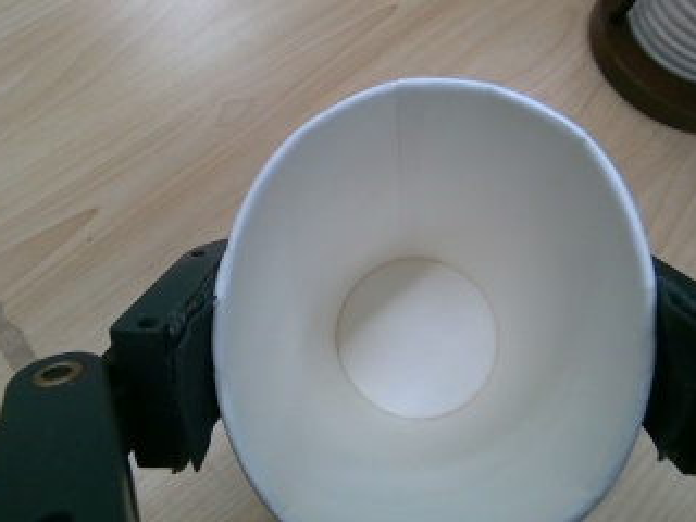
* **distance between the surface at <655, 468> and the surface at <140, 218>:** 222 mm
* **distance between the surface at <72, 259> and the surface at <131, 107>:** 75 mm
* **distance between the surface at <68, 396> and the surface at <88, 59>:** 217 mm
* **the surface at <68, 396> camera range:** 62 mm
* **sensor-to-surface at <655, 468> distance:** 169 mm
